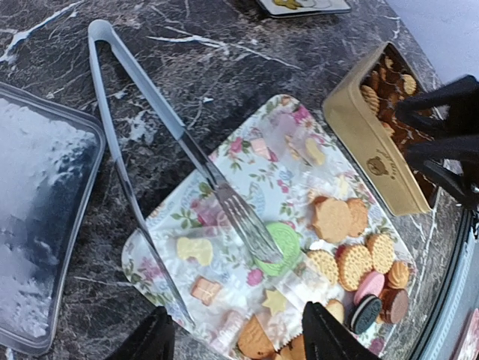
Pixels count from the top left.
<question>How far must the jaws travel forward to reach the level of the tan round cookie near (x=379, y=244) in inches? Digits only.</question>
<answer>5.4</answer>
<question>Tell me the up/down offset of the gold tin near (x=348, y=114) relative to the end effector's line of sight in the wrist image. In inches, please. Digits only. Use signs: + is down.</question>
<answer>-2.0</answer>
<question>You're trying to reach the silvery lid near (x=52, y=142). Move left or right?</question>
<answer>left</answer>
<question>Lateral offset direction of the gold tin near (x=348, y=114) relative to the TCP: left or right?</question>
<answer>right</answer>
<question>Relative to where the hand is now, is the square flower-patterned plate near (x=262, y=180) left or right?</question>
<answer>right</answer>
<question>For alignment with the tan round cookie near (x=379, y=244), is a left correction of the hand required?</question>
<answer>No</answer>
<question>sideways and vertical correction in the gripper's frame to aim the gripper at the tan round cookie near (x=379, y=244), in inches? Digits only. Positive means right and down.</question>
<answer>6.3, 3.1</answer>
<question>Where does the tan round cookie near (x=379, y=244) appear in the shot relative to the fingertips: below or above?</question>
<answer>Above</answer>
